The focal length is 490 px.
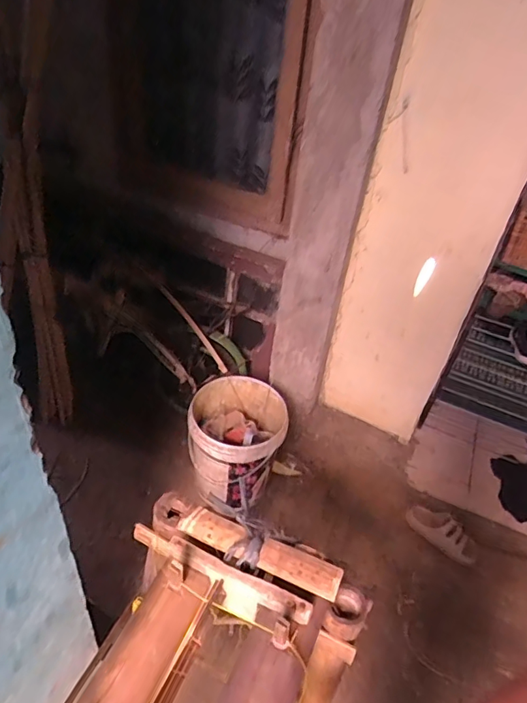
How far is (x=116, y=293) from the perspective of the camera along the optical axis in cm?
177.5

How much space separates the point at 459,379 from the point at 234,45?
1447mm

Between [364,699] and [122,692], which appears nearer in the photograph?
[122,692]

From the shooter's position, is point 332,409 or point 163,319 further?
point 332,409

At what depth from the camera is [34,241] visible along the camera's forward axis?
5.716 feet

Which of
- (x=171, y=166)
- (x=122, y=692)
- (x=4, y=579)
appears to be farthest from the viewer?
(x=171, y=166)

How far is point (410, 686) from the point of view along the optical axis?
1392 millimetres

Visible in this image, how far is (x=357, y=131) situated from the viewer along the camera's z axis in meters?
1.205

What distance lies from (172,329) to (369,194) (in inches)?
31.02

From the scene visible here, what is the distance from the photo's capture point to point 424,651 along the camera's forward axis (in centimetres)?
142.6

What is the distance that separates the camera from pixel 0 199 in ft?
5.496

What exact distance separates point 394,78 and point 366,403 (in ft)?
3.828

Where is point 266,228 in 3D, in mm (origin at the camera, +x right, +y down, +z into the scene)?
(9, -404, 1603)

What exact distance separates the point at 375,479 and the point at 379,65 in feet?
4.602

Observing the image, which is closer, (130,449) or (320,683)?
(320,683)

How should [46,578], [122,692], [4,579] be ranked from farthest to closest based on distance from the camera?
[46,578] → [4,579] → [122,692]

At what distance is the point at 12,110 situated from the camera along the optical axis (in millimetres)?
1533

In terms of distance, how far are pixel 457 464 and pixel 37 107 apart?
78.04 inches

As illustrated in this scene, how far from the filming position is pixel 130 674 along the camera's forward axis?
0.515 m

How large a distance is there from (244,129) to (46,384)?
3.812 ft

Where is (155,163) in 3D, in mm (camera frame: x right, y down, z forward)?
(-356, -618, 1605)

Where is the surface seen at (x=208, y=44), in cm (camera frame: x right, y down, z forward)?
(-17.1, -95.6, 152.8)

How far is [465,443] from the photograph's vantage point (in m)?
2.034
